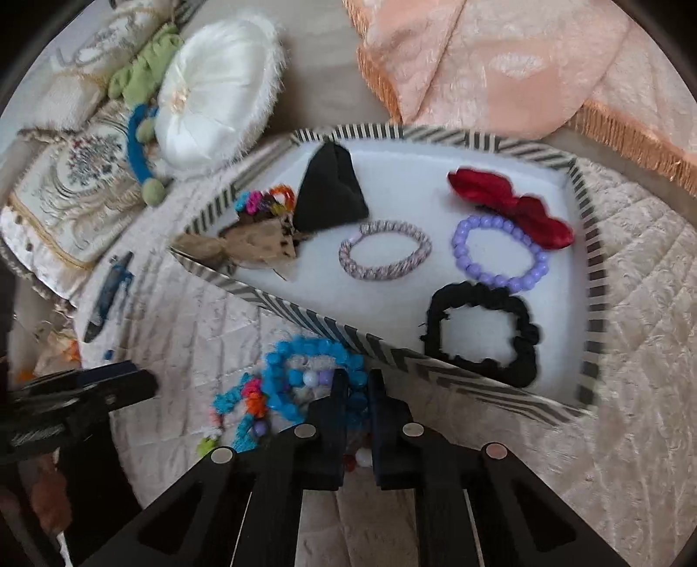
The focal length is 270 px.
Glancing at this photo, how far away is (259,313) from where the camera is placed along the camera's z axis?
18.4cm

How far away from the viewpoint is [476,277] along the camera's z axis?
15.1 cm

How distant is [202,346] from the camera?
0.180 meters

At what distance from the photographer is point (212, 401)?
13.8cm

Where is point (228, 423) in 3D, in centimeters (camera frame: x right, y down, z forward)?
(-7.3, 6.8, 13.9)

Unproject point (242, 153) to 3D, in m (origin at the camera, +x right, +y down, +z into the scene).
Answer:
(-0.191, -0.275, 0.389)

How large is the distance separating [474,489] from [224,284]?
0.639ft

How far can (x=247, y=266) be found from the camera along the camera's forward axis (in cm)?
21.1

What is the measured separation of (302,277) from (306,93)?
44.4 centimetres

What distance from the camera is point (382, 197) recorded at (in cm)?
21.8

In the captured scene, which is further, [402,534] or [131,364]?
[131,364]

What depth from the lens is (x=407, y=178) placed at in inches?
8.93

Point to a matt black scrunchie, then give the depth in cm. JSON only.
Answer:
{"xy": [479, 331], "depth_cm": 13.5}

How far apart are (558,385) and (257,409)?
15.9 cm

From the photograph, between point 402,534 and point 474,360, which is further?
point 474,360

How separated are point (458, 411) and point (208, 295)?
0.687ft

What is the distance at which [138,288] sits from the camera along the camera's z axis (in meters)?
0.246

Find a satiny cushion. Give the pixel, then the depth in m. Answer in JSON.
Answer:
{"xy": [214, 109], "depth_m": 0.316}

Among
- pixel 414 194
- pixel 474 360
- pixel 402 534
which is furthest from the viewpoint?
pixel 414 194
